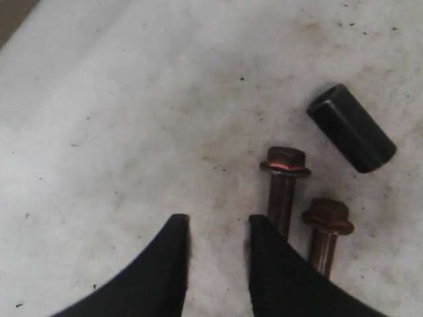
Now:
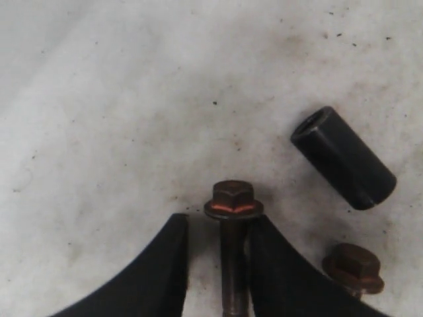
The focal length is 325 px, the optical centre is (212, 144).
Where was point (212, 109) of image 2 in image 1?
[239, 84]
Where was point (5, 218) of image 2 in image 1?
[63, 168]
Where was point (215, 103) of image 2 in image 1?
[242, 79]
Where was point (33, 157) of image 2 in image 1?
[87, 118]
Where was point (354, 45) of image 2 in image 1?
[364, 33]
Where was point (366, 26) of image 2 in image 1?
[375, 17]
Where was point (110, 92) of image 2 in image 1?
[155, 66]
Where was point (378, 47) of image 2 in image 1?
[385, 35]
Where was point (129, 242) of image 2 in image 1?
[164, 194]
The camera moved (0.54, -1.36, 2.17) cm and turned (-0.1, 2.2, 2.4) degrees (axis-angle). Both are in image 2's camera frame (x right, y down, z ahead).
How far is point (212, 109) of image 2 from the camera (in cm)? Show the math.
In image 1: (239, 84)
Lens distortion: small
With the camera's turn undone = (239, 84) rotated by (0.1, -2.2, -2.4) degrees = (224, 83)
Parallax in y = 83 - 109 = -26 px
Pixels from centre = 83 - 144 = -61 px
Depth = (focal length * move down - pixels from centre * move ahead) / parallax = (325 * (-1.36) - (-61) * 2.17) / (-26) = (-442 - (-132.37)) / (-26) = -309.63 / (-26) = 11.9 cm
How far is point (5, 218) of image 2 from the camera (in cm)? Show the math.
In image 1: (63, 168)
Lens distortion: small
With the camera's turn undone = (63, 168) rotated by (0.1, -2.2, -2.4) degrees = (49, 174)
Parallax in x = 49 - 5 = 44 px
Pixels from centre = 49 - 212 = -163 px
Depth = (focal length * move right - pixels from centre * move ahead) / parallax = (325 * 0.54 - (-163) * 2.17) / 44 = (175.5 - (-353.71)) / 44 = 529.21 / 44 = 12.0 cm
